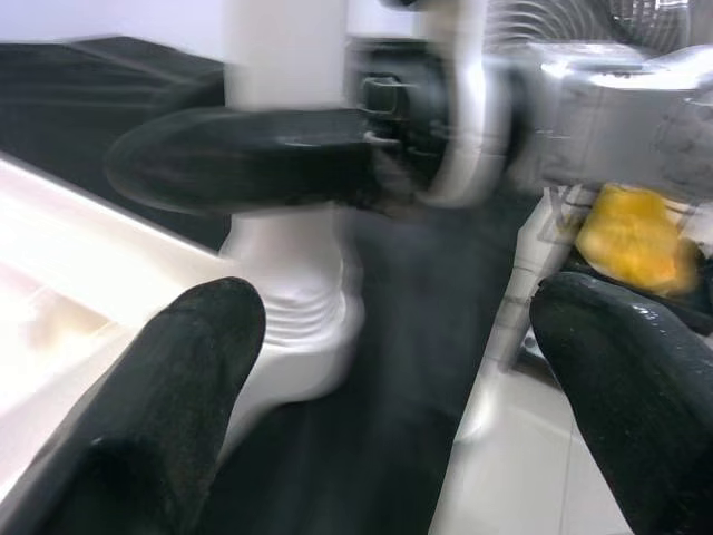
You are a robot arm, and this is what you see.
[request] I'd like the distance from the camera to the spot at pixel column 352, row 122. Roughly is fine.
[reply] 12 cm
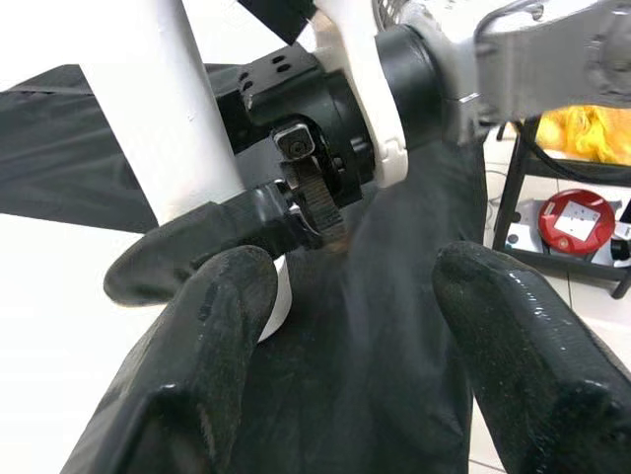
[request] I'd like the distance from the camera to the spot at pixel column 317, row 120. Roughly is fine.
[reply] 12 cm
